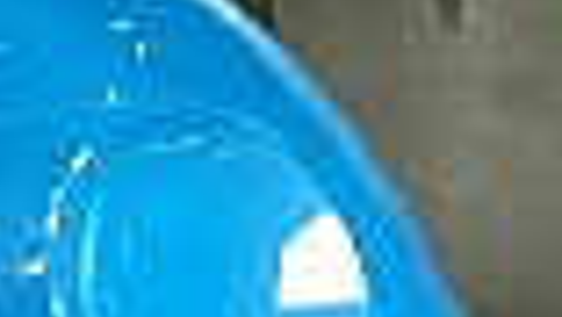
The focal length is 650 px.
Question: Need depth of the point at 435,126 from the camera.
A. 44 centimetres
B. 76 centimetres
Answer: A

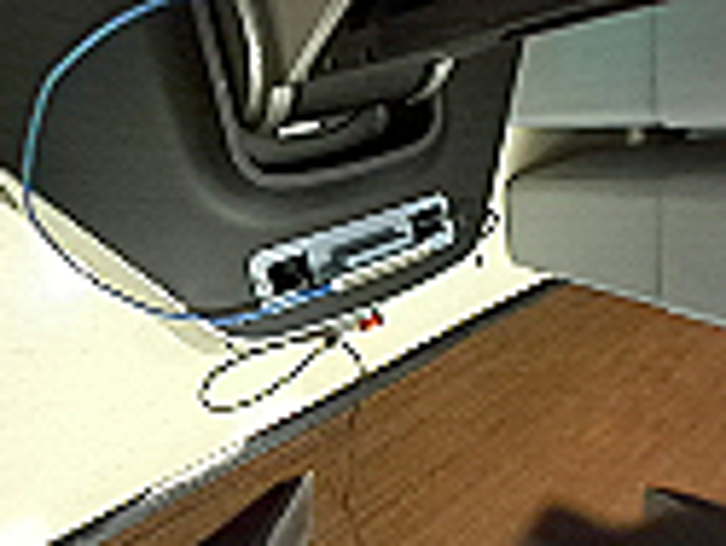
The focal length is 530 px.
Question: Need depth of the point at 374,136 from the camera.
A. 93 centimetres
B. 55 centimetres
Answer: B

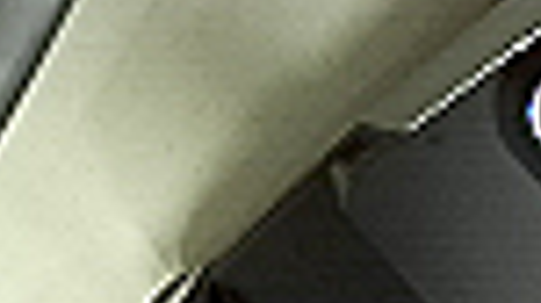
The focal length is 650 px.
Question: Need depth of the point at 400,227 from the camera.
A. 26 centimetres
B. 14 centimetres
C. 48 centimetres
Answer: C

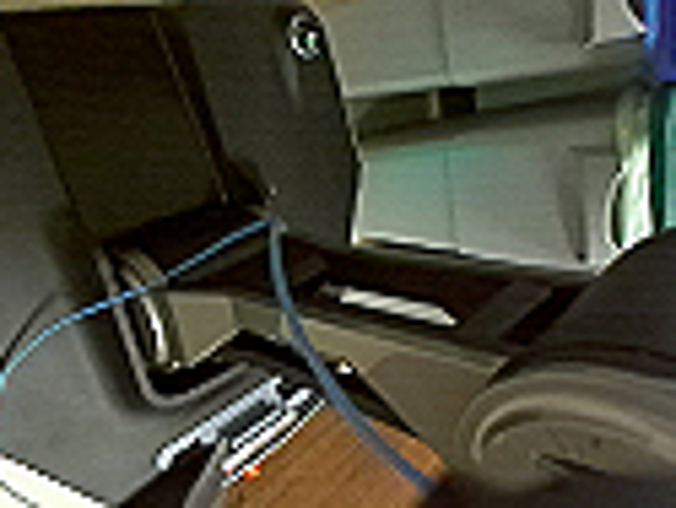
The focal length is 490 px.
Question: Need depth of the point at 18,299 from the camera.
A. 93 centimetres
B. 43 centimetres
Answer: B

